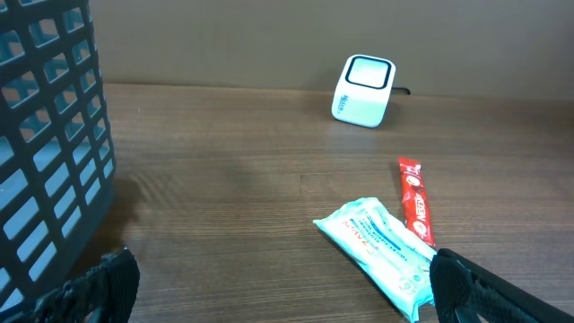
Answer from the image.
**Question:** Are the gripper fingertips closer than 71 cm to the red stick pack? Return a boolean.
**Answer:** true

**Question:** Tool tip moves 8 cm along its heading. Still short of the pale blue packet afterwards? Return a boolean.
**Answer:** true

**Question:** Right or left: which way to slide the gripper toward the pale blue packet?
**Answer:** right

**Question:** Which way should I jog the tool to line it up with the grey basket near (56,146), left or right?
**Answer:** left

